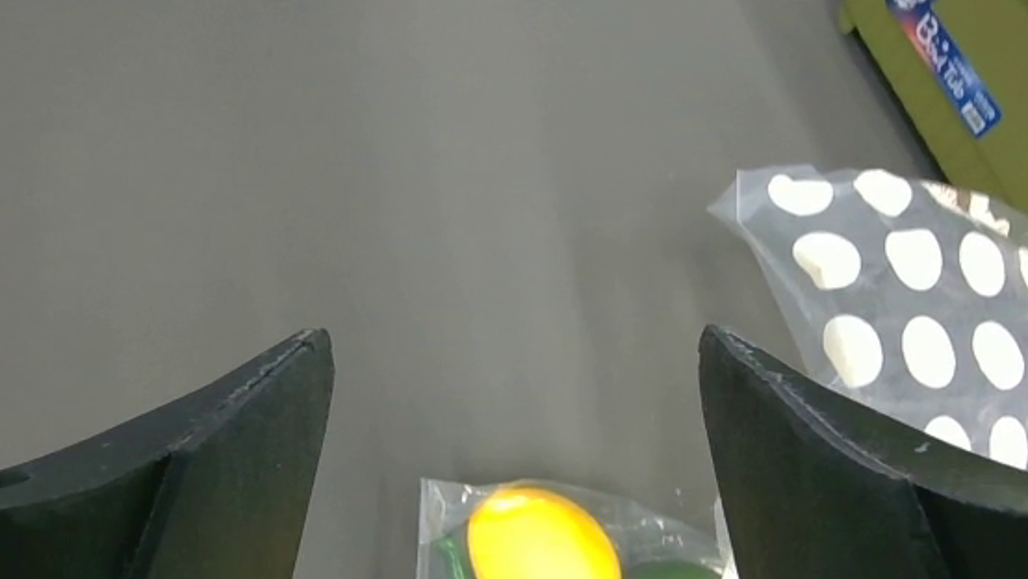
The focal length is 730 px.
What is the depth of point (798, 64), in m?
0.553
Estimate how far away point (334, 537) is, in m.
0.404
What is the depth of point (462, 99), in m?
0.520
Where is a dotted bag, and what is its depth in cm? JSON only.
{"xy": [917, 301], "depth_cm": 30.9}
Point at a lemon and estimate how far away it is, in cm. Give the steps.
Location: (542, 555)
Endpoints: (474, 566), (618, 566)
Size in pixels = 618 - 474 = 144 px
Physical size ~ 7.3 cm
Depth = focal length * physical size / size in pixels = 730 * 7.3 / 144 = 37.0 cm
